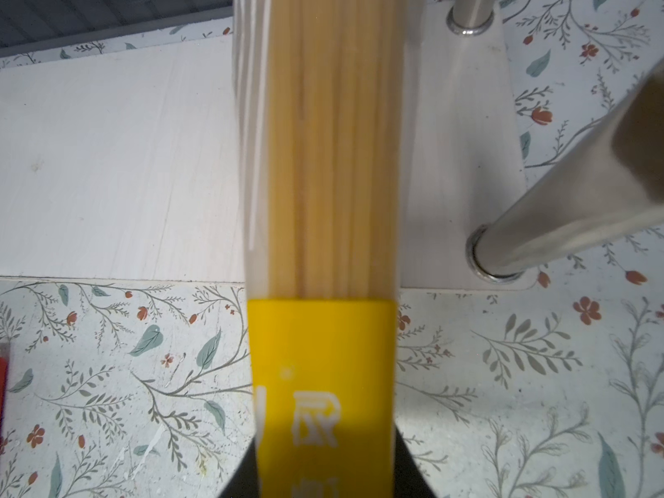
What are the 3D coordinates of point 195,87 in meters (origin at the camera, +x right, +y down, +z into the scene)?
(-0.111, -0.123, 0.223)

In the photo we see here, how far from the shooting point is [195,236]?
0.189 meters

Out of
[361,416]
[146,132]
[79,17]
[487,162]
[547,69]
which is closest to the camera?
[361,416]

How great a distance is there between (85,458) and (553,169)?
1.187 ft

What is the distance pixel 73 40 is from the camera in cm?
39.0

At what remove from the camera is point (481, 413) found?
0.192 meters

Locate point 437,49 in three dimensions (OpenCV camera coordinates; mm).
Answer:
(73, -130, 193)

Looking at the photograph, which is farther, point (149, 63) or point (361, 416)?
point (149, 63)

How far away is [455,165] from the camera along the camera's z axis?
0.170 metres

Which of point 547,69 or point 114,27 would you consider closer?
point 547,69

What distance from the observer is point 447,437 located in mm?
192

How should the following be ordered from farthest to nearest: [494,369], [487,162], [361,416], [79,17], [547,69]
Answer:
[79,17]
[547,69]
[494,369]
[487,162]
[361,416]

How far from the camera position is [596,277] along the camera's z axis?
200mm

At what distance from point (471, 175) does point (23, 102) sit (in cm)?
39.7

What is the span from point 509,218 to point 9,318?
0.439 meters

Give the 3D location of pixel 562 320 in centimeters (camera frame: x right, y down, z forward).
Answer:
(16.0, 4.6, 19.7)

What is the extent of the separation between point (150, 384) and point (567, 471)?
30.6 cm

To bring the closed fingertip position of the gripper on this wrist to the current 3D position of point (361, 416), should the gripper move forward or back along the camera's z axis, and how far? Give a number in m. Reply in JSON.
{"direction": "back", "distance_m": 0.040}

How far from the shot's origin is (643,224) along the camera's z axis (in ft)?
0.234

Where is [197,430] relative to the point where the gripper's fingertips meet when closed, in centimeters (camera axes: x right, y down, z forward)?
(-10.3, 8.5, 12.5)

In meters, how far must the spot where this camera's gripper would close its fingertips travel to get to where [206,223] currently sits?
0.142

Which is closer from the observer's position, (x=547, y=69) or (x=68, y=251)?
(x=68, y=251)

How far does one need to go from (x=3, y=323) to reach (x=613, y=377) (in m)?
0.521

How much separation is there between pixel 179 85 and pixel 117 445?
0.925 ft

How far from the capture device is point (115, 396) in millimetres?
239

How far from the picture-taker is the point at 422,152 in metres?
0.175

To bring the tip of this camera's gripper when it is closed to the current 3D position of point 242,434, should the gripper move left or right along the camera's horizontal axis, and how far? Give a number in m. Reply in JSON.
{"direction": "left", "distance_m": 0.066}
